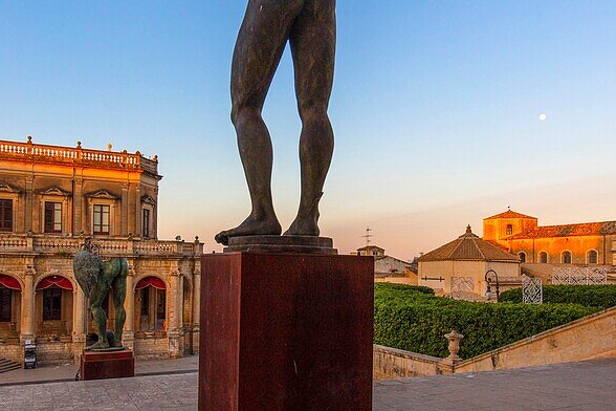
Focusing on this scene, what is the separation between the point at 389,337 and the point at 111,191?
21.9 m

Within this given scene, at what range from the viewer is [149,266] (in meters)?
34.2

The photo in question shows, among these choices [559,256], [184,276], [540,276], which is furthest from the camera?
[559,256]

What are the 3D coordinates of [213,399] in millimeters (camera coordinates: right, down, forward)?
(-617, 1258, 4168)

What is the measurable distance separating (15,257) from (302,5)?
30.6m

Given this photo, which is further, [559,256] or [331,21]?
[559,256]

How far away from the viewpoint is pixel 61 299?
110 ft

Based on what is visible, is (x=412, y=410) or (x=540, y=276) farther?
(x=540, y=276)

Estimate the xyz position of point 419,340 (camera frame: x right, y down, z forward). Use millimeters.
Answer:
(3431, 4076, 19275)

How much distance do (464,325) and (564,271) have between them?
36.2m

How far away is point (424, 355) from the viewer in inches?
699

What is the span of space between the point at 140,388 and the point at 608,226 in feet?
224

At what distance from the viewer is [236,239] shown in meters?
4.23

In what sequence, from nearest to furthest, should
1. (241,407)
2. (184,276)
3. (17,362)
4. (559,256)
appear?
(241,407), (17,362), (184,276), (559,256)

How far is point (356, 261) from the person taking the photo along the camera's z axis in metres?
4.10

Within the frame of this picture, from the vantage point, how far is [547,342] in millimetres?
13850

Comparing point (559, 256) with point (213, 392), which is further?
point (559, 256)

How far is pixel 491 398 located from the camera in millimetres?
6756

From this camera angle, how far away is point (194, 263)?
36177mm

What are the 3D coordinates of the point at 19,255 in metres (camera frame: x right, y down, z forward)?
(-14.23, 2.38, 31.01)

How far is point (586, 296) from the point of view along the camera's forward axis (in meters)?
28.5

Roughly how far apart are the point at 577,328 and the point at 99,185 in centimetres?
2974

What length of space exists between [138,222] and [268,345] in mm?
35756
